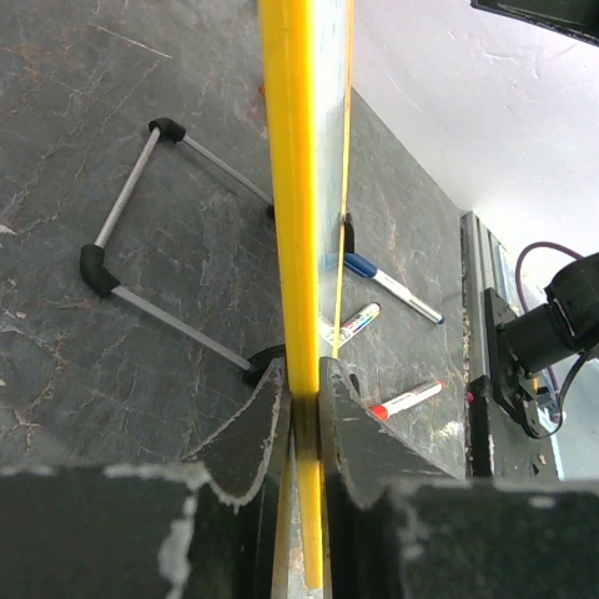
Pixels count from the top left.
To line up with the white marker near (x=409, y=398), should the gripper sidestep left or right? right
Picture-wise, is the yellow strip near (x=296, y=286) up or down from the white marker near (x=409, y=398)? up
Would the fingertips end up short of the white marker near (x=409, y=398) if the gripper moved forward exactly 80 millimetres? Yes.
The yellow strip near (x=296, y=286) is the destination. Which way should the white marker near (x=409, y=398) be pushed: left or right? left
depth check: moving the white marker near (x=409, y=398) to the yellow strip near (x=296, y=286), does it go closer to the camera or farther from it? closer
